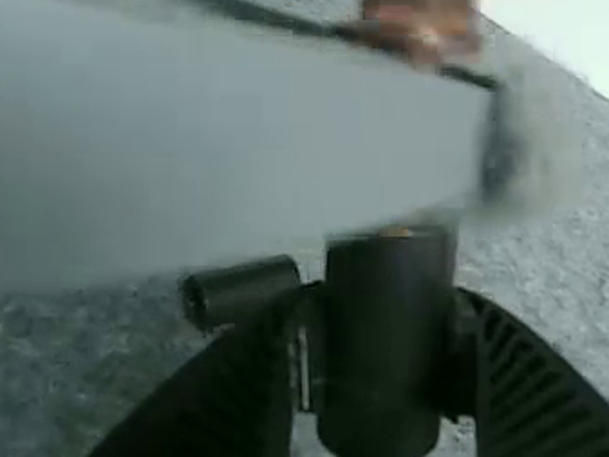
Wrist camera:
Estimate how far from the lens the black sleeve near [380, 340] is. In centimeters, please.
10.4
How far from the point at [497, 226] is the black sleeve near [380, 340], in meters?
0.254
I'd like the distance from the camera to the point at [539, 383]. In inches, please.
4.0
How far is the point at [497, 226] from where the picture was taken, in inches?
13.6
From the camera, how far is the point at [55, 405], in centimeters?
23.7
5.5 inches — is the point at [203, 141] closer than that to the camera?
Yep.
